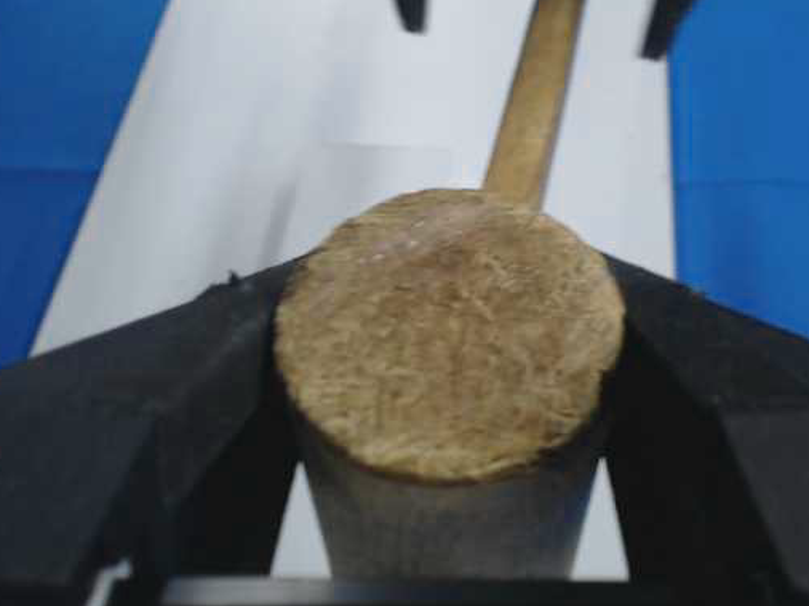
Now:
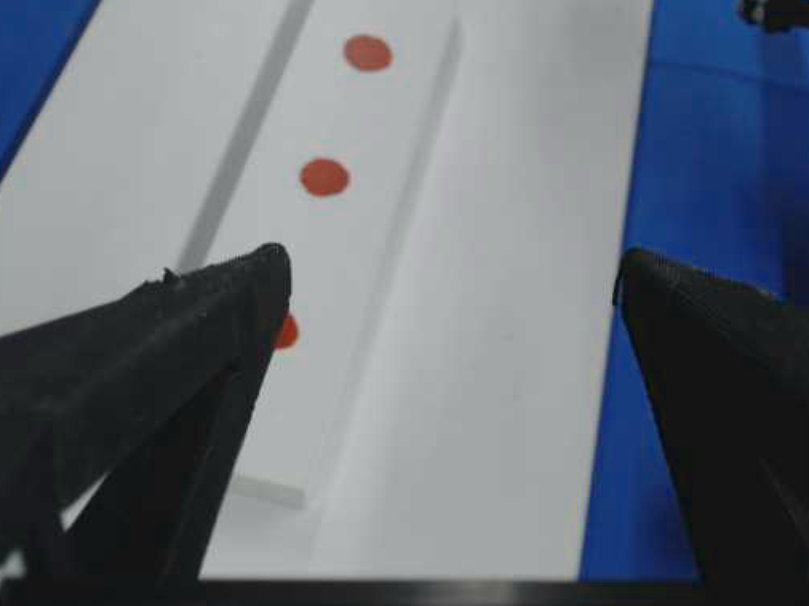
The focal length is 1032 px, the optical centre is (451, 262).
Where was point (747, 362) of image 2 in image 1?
on the gripper
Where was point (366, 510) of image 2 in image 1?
out of view
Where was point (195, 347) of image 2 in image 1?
on the gripper
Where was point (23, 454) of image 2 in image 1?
on the gripper
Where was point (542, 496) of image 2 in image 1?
out of view
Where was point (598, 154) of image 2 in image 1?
hidden
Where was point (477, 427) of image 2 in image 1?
out of view
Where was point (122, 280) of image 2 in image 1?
hidden
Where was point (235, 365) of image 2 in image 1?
on the gripper
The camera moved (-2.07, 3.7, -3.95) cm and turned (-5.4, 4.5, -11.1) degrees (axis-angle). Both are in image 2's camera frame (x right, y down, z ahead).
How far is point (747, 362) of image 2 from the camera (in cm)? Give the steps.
In image 1: it moves with the camera, so can't triangulate
Estimated depth ≈ 11.3 cm
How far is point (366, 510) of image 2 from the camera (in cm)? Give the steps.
In image 1: out of view, so can't triangulate
Estimated depth ≈ 32.5 cm
